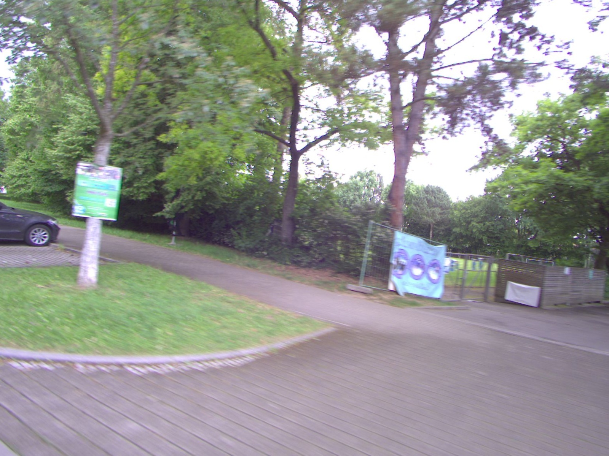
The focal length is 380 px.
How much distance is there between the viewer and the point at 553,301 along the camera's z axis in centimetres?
1425

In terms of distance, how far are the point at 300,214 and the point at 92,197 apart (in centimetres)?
827

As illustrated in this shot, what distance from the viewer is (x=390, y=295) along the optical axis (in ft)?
35.0

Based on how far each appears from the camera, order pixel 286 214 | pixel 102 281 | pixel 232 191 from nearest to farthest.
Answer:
pixel 102 281 < pixel 286 214 < pixel 232 191

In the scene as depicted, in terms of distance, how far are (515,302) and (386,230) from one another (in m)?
7.05

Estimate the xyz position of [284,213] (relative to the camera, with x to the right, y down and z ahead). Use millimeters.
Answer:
(-768, -536, 14467)

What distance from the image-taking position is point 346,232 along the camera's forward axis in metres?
12.2

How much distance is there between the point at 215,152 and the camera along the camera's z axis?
32.6 ft

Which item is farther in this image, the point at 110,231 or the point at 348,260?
the point at 110,231

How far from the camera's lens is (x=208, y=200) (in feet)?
54.8

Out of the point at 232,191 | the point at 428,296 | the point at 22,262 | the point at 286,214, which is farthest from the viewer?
the point at 232,191

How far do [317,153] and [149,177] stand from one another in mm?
7451

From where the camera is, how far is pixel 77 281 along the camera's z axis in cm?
673

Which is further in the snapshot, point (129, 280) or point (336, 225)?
point (336, 225)

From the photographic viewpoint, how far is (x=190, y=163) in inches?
480

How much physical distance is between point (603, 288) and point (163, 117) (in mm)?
21194

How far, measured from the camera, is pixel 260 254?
14.9 meters

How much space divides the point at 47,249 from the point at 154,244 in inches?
163

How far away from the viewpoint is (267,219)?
16.3m

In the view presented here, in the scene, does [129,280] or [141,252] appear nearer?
[129,280]

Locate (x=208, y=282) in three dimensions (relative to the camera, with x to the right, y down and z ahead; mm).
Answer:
(-2154, 1176, 8499)

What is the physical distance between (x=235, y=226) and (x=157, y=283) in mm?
10406

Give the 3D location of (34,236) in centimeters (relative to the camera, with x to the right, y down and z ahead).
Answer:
(-737, 23, 1064)
